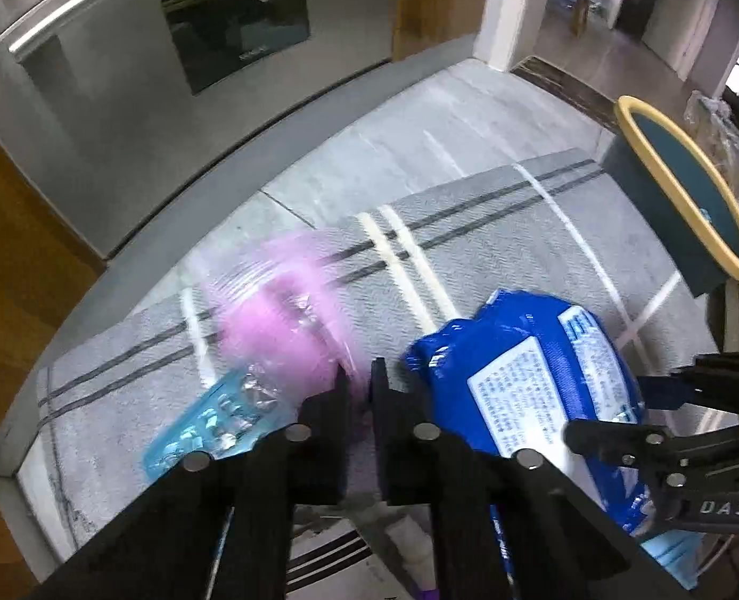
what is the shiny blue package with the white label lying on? it's lying on a grey striped cloth.
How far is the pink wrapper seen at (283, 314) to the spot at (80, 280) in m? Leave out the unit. 0.339
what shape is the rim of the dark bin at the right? a rounded oval loop
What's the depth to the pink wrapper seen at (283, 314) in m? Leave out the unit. 0.165
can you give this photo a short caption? gripper over packages on a striped cloth
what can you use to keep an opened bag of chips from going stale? a bag clip
